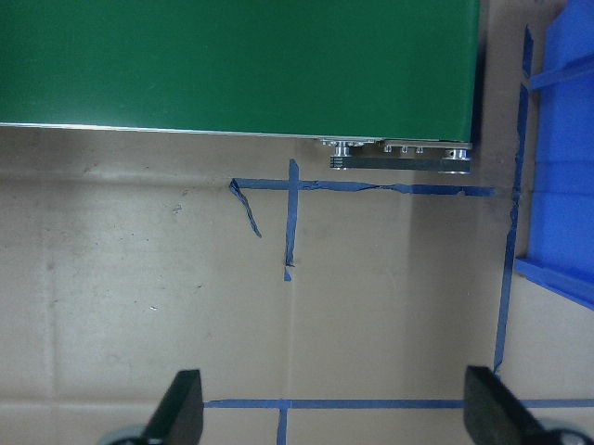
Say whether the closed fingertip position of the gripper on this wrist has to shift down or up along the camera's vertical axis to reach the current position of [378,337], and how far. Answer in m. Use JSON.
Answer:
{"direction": "down", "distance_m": 0.069}

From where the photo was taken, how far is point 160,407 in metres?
0.120

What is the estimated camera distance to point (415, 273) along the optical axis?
0.465 metres

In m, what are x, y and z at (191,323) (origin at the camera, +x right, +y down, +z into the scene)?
(-0.114, 0.107, 0.457)

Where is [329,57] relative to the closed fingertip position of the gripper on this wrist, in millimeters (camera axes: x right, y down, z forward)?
(14, -197, 204)

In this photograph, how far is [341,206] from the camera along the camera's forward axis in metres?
0.451

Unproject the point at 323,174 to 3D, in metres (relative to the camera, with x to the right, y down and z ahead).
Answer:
(0.025, -0.049, 0.446)

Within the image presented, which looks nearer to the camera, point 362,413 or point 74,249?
point 74,249

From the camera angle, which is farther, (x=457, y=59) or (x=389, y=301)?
(x=389, y=301)

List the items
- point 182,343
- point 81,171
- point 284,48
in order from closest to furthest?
1. point 284,48
2. point 81,171
3. point 182,343

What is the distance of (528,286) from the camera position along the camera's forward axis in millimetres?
474

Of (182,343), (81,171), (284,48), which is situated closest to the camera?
(284,48)

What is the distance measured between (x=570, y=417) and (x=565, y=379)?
4.8cm

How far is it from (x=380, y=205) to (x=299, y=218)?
3.42 inches

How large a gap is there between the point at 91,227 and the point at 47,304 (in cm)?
9.4

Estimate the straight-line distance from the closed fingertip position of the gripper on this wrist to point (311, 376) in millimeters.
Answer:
332

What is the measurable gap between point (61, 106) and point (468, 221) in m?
0.402

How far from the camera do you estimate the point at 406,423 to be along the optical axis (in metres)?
0.485

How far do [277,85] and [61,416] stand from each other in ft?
1.357

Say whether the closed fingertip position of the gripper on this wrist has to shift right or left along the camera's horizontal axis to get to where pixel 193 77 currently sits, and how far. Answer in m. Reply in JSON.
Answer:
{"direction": "left", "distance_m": 0.099}

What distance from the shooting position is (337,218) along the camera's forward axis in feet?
1.485

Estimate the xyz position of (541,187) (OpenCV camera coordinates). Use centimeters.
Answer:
(25.1, -3.6, 44.5)

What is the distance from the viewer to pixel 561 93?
0.407m

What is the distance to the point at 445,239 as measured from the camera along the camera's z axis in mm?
462

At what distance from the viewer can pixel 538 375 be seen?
1.601ft

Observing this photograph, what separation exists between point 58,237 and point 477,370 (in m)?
0.427

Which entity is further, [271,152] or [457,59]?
[271,152]
